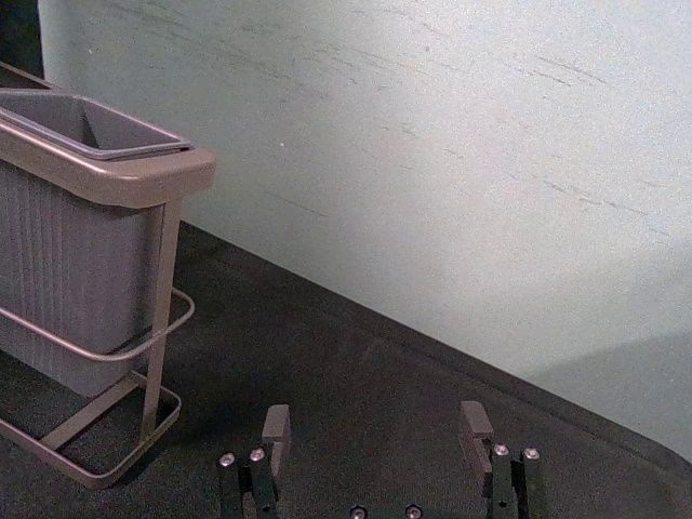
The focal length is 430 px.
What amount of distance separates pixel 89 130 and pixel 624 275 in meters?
0.698

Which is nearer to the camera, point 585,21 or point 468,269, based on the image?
point 585,21

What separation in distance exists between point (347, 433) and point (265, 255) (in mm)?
571

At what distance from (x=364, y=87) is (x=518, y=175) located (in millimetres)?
267

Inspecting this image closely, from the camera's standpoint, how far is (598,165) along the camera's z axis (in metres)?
0.592

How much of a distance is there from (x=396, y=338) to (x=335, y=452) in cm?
14.6

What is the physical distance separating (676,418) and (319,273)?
25.40 inches

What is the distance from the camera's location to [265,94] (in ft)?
2.310

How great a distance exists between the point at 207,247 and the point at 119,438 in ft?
0.781

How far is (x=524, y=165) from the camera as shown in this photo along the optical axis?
62.1 cm

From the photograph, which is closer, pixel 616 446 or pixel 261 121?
pixel 616 446

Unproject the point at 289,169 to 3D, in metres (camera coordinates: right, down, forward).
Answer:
(-0.097, -0.159, 0.740)

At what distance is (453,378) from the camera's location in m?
0.373

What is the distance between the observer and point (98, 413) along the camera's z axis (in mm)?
237

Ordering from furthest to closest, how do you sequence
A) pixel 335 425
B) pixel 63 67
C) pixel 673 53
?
pixel 63 67 → pixel 673 53 → pixel 335 425

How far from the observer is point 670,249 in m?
0.601

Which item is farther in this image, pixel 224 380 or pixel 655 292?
pixel 655 292

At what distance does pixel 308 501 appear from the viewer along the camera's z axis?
0.790ft

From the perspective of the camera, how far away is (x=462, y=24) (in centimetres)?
58.0

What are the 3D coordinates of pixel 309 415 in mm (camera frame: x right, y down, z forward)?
(-24, 107, 293)

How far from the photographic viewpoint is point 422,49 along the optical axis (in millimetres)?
607

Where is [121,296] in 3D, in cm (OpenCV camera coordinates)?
(-9.7, 1.6, 18.3)

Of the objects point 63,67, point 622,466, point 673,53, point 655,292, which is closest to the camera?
point 622,466
